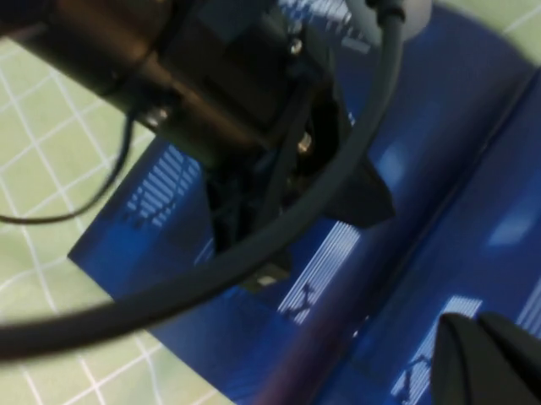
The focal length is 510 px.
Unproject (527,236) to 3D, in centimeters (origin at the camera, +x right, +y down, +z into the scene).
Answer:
(15.2, 1.3, 30.5)

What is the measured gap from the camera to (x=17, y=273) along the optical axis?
39.5 centimetres

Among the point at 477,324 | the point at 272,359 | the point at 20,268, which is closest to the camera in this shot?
the point at 477,324

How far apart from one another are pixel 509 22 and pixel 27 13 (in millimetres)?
314

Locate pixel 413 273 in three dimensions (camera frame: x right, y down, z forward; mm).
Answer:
(89, 37, 314)

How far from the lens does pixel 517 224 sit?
307 mm

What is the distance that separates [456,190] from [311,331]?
0.12 metres

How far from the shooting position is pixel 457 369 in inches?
3.83

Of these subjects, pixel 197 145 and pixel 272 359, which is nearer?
pixel 197 145

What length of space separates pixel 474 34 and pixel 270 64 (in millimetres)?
222

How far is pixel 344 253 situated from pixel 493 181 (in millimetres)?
101

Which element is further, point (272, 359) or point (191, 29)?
point (272, 359)

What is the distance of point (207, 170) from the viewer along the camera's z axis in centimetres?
18.6

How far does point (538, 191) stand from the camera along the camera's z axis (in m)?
0.31

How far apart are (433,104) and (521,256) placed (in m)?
0.11

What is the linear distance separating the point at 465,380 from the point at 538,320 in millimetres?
236

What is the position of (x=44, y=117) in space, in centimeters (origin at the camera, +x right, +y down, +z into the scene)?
(-18.7, -8.1, 43.2)

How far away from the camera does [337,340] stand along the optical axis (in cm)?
31.4

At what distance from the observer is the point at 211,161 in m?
0.18

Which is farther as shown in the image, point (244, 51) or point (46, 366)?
point (46, 366)

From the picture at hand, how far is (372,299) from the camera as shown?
0.32m

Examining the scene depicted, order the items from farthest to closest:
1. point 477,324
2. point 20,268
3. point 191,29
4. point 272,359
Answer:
point 20,268 → point 272,359 → point 191,29 → point 477,324

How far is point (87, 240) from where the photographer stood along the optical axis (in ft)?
1.19
